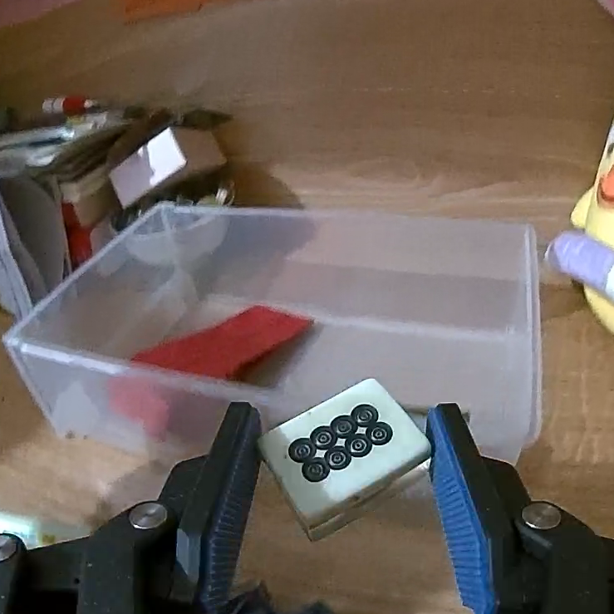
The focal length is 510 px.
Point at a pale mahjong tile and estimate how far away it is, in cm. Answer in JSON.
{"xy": [345, 469], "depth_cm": 10.9}
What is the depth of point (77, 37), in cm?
40.3
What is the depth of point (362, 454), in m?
0.11
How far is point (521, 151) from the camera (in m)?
0.37
